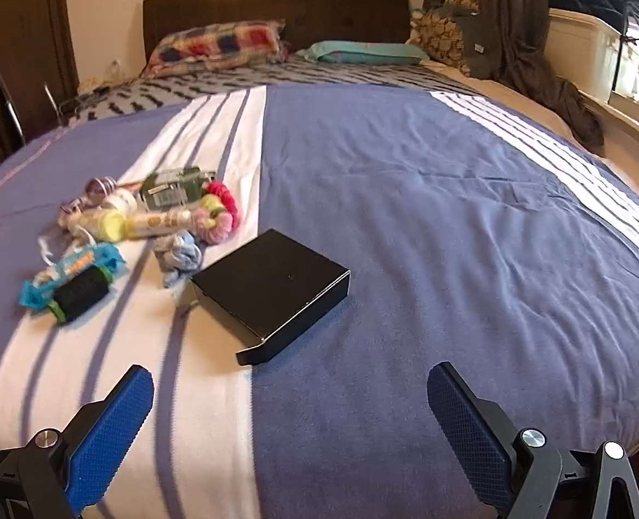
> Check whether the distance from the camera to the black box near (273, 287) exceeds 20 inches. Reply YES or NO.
NO
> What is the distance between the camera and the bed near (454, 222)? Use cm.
Approx. 28.2 centimeters
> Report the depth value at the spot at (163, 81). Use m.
Approx. 1.200 meters
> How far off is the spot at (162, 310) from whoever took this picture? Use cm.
Approx. 20.5 centimeters
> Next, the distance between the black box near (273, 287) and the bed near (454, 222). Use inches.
Approx. 7.0 inches
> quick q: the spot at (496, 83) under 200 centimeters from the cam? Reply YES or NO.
YES
